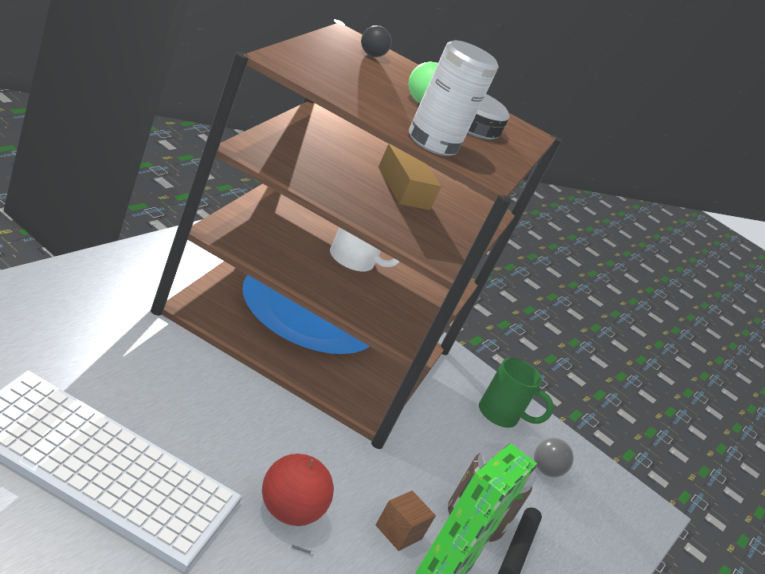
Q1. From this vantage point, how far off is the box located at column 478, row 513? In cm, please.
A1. 107

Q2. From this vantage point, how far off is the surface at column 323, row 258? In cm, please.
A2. 140

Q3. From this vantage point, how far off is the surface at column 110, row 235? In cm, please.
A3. 268

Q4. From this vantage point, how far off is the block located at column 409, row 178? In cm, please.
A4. 132

